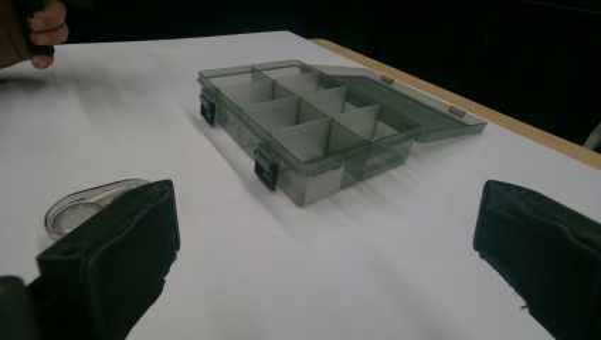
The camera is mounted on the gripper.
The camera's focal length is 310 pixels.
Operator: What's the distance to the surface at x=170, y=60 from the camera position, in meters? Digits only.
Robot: 0.470
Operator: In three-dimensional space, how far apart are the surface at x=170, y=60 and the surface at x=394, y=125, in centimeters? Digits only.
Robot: 36.0
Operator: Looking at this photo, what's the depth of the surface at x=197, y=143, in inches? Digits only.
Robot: 11.6
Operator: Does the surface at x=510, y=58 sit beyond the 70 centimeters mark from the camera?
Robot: Yes.
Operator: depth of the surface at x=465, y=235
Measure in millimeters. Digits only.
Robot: 229
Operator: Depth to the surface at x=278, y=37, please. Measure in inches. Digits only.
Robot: 25.1
